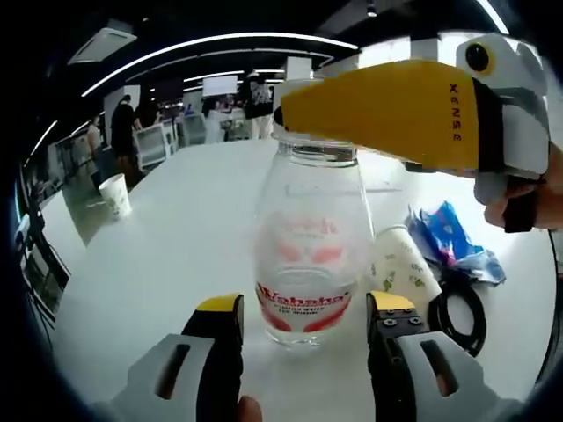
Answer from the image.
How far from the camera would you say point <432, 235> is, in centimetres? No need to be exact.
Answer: Around 23 centimetres.
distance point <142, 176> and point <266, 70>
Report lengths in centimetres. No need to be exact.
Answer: About 449 centimetres.
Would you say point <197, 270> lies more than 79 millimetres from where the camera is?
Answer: yes
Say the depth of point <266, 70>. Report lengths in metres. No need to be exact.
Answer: 4.11 metres.
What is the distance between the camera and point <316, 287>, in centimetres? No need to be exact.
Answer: About 7 centimetres from the camera.
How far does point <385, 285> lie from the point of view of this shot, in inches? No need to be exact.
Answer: Around 6 inches.
